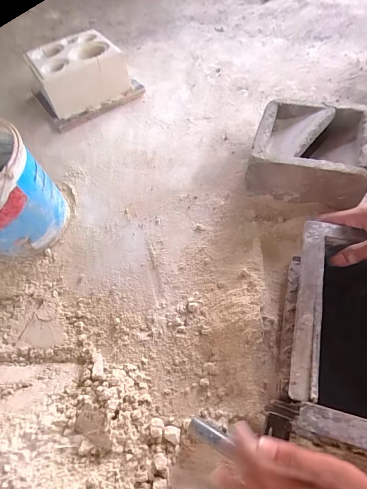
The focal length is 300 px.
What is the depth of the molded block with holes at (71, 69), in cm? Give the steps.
Endpoints: (39, 89), (124, 57)
Actual span ≈ 22.2 cm
Span in the image = √((124 - 39)² + (89 - 57)²) = 91 px
Distance = focal length · actual span / span in the image = 300 · 22.2 / 91 = 73.2 cm
